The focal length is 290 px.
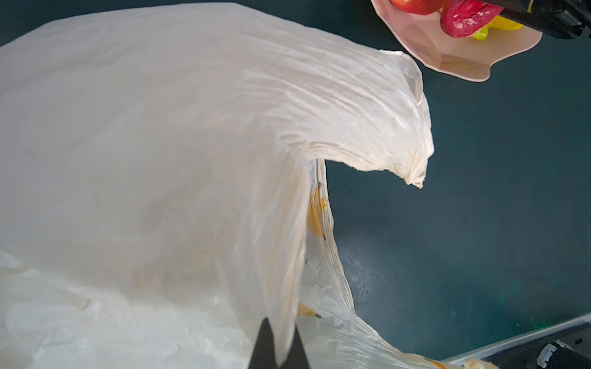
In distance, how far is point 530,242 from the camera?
0.437m

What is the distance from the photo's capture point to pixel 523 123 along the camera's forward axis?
1.381ft

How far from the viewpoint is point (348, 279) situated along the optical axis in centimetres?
35.6

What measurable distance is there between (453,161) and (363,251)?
16.3 centimetres

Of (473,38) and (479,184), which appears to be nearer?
(473,38)

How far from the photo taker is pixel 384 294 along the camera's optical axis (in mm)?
373

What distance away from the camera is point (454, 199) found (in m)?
0.395

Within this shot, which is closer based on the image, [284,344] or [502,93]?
[284,344]

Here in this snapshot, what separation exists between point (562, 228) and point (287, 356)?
21.20 inches

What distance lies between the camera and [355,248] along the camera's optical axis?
0.356 m

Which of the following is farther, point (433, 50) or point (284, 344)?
point (433, 50)

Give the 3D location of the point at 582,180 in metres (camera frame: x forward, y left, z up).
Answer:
(0.458, -0.417, 0.006)

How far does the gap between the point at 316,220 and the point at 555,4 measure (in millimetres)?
246

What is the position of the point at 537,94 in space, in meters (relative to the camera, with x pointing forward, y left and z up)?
(0.425, -0.334, 0.118)

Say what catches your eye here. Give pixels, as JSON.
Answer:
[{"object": "plastic bag", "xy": [111, 145]}]

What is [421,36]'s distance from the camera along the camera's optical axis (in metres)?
0.336

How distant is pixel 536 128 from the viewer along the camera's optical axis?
429 mm

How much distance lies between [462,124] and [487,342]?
0.915ft
